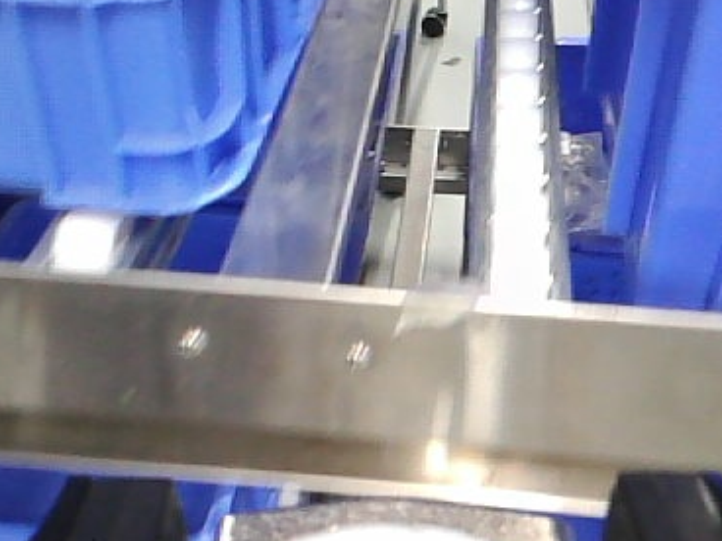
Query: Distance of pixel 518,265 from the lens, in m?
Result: Approximately 0.348 m.
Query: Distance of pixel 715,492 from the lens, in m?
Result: Approximately 0.100 m.
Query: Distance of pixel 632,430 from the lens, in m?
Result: Approximately 0.319 m.
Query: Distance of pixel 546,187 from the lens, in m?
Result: Approximately 0.394 m.
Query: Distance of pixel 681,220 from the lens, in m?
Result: Approximately 0.313 m.
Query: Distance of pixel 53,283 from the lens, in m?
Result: Approximately 0.326 m.
